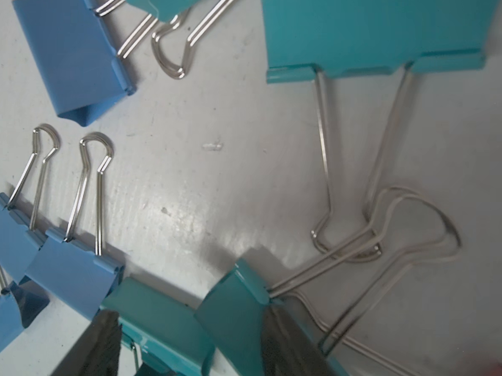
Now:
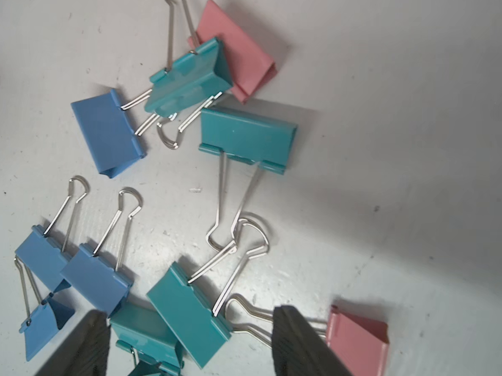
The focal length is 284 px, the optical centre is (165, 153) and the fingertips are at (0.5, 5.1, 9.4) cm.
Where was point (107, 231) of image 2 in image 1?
[80, 203]
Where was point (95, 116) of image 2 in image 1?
[51, 24]
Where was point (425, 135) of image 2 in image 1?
out of view
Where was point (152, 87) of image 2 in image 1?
out of view
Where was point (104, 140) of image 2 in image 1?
[67, 65]
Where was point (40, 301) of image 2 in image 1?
[3, 288]
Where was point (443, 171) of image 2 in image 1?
out of view
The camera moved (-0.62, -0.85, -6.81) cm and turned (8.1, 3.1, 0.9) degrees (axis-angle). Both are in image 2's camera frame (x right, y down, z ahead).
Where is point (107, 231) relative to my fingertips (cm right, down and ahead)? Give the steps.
In image 1: (80, 203)
Lens distortion: small
Corrected for the turn = (80, 203) rotated by (-8.1, -3.1, -0.9) degrees = (61, 249)
Shift in x = 61 − 107 = -46 px
Pixels from centre = 61 − 165 = -104 px
Depth = (focal length × move right − pixels from centre × move ahead) ÷ shift = (284 × (-0.62) − (-104) × (-6.81)) ÷ (-46) = (-176.08 − 708.24) ÷ (-46) = -884.32 ÷ (-46) = 19.2 cm
Right of the camera ≈ -4.0 cm
Down from the camera ≈ 4.9 cm
Offset = (right, down, depth) − fingertips = (-4.0, 4.9, 19.2) − (0.5, 5.1, 9.4) = (-4.5, -0.2, 9.8) cm
Would closing now pinch that exact spot? no
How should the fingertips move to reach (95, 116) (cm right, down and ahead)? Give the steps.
In image 1: (51, 24)
Lens distortion: small
Corrected for the turn = (51, 24) rotated by (-8.1, -3.1, -0.9) degrees = (38, 69)
Shift in x = 38 − 95 = -57 px
Pixels from centre = 38 − 165 = -127 px
Depth = (focal length × move right − pixels from centre × move ahead) ÷ shift = (284 × (-0.62) − (-127) × (-6.81)) ÷ (-57) = (-176.08 − 864.87) ÷ (-57) = -1040.95 ÷ (-57) = 18.3 cm
Right of the camera ≈ -4.5 cm
Down from the camera ≈ -2.2 cm
Offset = (right, down, depth) − fingertips = (-4.5, -2.2, 18.3) − (0.5, 5.1, 9.4) = (-5.0, -7.3, 8.9) cm
Would closing now pinch that exact spot? no
